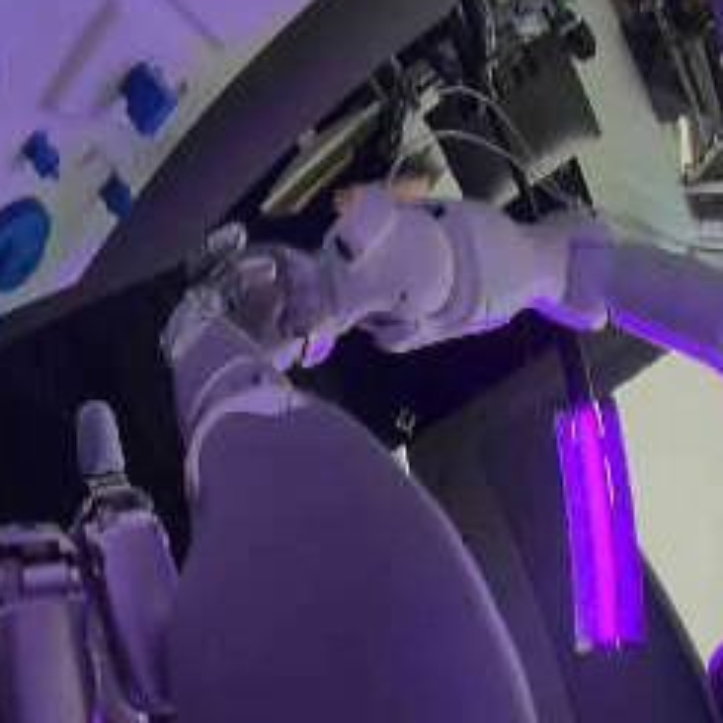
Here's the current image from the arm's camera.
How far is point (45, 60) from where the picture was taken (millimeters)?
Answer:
The camera is 117 mm from point (45, 60).
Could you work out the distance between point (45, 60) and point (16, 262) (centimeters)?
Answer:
~10.7 cm
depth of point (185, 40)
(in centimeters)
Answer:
That's 18.6 cm.
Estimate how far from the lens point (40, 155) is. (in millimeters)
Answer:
It's 146 mm away.
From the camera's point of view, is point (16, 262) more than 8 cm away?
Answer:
yes
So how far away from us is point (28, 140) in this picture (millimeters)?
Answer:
The depth is 140 mm.
